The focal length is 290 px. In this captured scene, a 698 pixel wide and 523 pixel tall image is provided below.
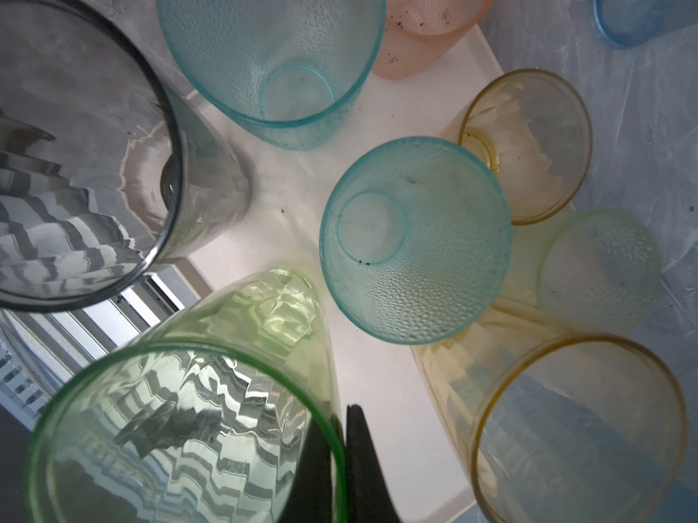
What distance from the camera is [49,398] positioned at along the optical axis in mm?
231

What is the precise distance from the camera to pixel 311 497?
2.46 inches

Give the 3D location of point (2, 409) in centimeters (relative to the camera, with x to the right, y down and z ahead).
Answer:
(-27.1, 10.9, 22.8)

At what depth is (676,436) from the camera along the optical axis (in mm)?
114

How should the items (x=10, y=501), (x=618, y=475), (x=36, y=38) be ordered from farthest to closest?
(x=10, y=501) → (x=618, y=475) → (x=36, y=38)

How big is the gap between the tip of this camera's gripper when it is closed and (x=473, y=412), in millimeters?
49

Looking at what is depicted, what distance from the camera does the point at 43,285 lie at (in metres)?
0.091

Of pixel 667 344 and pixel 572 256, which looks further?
pixel 667 344

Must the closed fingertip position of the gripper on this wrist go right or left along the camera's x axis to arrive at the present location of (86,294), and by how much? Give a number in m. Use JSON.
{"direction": "left", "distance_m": 0.077}

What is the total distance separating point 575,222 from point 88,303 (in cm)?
21.5

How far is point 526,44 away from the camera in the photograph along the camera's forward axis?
22.2 centimetres

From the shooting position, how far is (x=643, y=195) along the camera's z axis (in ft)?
0.823

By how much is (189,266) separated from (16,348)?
0.146m

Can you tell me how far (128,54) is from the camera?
7.7 centimetres

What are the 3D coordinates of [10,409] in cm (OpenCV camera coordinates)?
(-26.5, 10.9, 22.9)

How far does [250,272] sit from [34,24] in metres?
0.165

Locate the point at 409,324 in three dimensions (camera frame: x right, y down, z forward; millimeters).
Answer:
(25, 25, 125)

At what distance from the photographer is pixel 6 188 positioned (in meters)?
0.096

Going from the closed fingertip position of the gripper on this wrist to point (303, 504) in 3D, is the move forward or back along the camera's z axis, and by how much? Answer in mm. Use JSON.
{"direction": "back", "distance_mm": 35}

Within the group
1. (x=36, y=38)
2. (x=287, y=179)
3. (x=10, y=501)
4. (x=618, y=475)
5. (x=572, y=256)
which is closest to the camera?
(x=36, y=38)

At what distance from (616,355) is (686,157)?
0.840ft

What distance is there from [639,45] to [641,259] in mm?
183

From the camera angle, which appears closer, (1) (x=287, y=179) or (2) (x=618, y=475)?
(2) (x=618, y=475)

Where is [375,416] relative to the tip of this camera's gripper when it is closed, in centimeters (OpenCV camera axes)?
(2.5, 7.6, 16.0)

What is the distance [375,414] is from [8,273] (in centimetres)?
24.1

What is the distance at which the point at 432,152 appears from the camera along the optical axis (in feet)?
0.374

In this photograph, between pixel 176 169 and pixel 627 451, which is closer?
pixel 176 169
